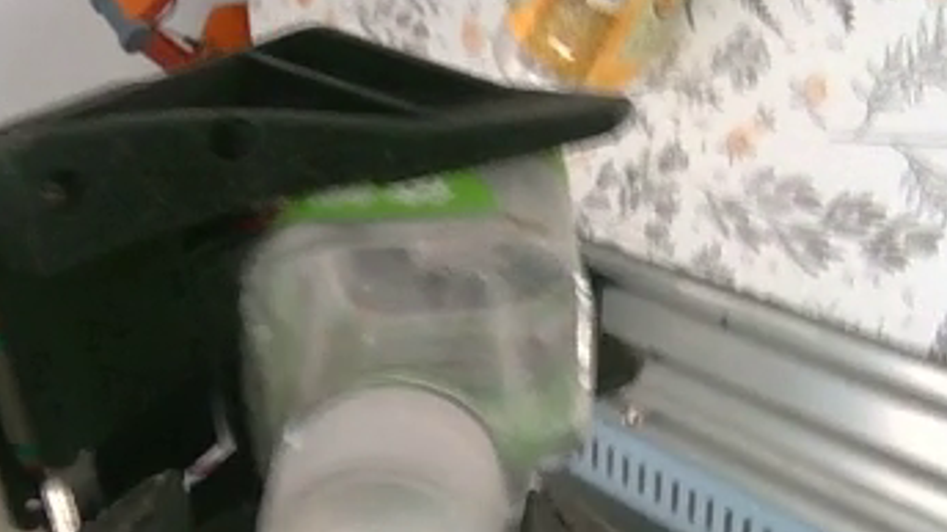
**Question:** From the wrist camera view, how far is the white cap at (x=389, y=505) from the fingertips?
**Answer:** 0.3 in

